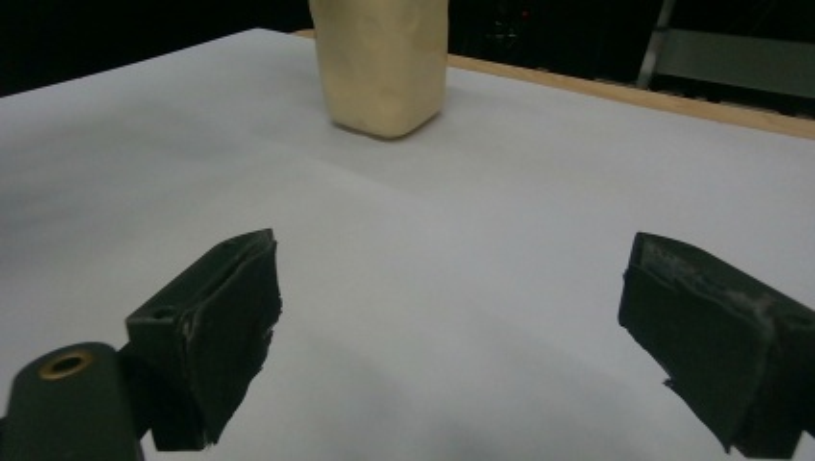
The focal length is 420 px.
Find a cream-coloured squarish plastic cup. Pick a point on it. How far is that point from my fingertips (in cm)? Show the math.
Where the fingertips would meet: at (439, 254), depth ~ 11.2 cm
Cream-coloured squarish plastic cup: at (381, 35), depth ~ 27.5 cm
Ahead = object depth - fingertip depth = 27.5 - 11.2 = 16.3 cm
Right of the fingertips ~ -2.5 cm
Down from the fingertips ~ -13.5 cm
Straight-line distance = sqrt(ahead**2 + right**2 + down**2) = sqrt(16.3**2 + (-2.5)**2 + (-13.5)**2) = 21.3 cm
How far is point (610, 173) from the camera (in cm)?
28.6
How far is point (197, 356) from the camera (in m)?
0.062
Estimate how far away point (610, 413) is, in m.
0.157
